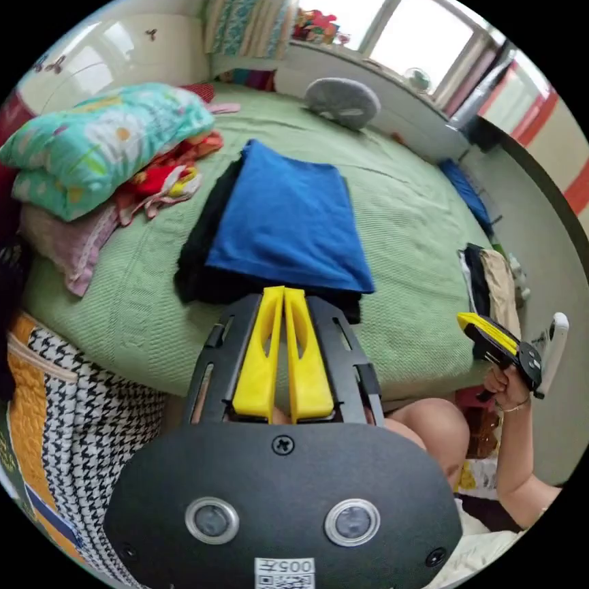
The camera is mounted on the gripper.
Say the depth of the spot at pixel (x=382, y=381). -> 319 millimeters
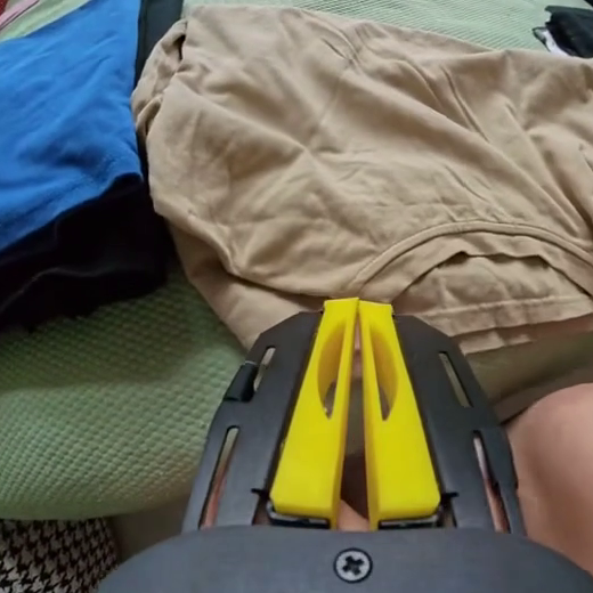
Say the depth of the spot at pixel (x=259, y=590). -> 41 millimeters
